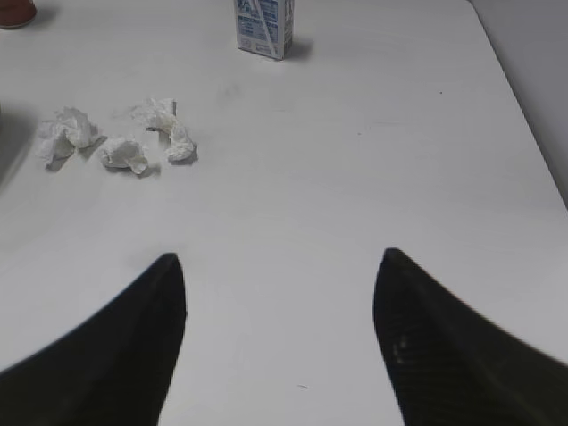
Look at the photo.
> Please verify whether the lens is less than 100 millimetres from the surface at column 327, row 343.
No
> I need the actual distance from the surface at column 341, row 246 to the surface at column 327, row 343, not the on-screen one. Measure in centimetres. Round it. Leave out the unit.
9
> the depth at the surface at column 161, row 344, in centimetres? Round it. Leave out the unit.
10
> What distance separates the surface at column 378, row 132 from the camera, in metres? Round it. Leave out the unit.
0.46
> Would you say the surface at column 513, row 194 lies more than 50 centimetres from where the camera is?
No
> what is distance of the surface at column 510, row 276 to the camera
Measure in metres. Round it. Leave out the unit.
0.36
